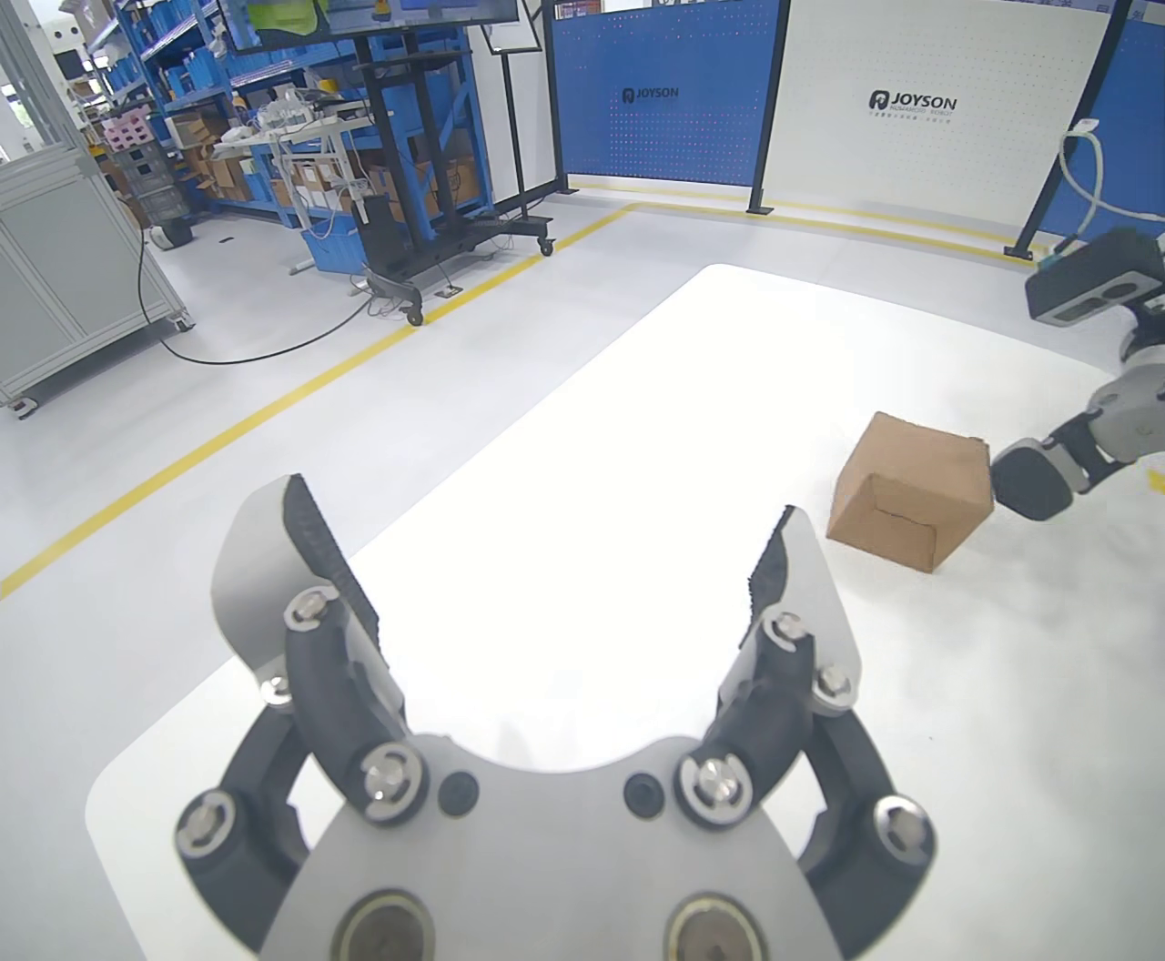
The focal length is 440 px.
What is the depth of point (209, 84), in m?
2.847
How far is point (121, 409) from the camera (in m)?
1.812
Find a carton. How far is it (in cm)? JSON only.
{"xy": [911, 500], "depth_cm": 30.4}
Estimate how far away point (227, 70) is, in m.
2.731
